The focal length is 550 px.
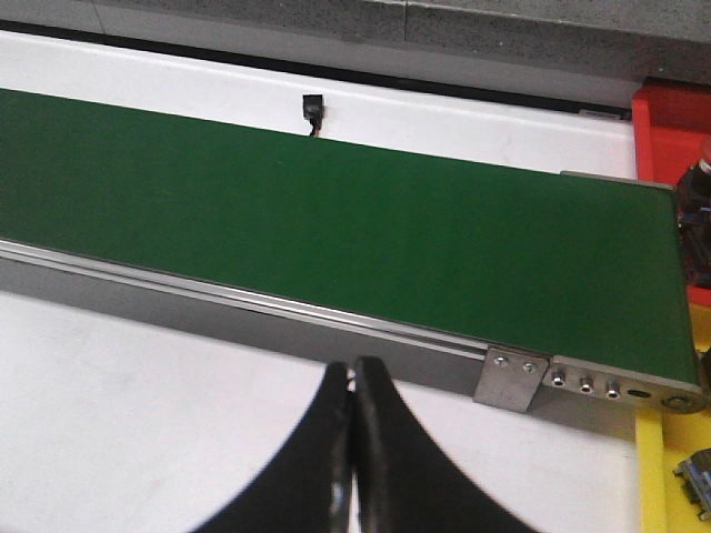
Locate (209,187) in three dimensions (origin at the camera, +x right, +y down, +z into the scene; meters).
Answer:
(-0.102, -0.048, 0.392)

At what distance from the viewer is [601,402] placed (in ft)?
1.166

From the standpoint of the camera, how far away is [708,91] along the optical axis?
485 millimetres

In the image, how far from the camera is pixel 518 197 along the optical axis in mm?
377

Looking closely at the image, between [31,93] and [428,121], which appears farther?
[428,121]

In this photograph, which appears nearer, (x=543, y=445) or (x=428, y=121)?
(x=543, y=445)

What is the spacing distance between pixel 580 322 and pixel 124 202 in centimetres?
30.7

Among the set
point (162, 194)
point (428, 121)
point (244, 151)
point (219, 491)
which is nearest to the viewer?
point (219, 491)

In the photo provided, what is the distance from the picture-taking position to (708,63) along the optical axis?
460 millimetres

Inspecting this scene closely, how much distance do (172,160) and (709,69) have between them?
1.463 feet

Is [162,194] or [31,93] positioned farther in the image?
[31,93]

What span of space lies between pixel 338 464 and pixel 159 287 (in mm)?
301

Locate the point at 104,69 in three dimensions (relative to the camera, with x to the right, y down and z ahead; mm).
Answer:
(-276, -206, 617)

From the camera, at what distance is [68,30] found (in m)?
0.661

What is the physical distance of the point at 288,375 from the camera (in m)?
0.376

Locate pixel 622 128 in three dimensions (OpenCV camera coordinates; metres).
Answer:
(0.259, -0.120, 0.527)

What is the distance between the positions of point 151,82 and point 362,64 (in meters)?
0.230

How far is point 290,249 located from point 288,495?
29.0cm

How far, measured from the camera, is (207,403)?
36.5 cm

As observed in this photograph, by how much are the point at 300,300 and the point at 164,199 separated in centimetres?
13.2

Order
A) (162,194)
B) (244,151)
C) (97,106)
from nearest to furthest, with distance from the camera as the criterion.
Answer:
(162,194) < (244,151) < (97,106)

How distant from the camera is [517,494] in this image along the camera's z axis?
0.323 meters

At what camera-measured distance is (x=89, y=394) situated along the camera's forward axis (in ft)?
1.221
